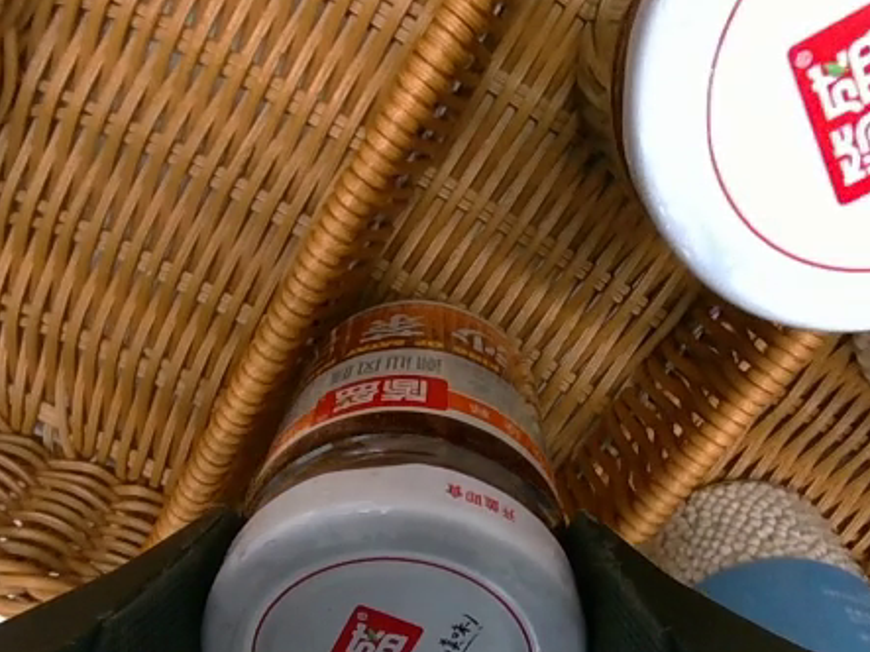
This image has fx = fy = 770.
How far apart are the jaw tips and the silver-lidded jar at (391, 639)? In metres, please.
The silver-lidded jar at (391, 639) is 0.039 metres away.

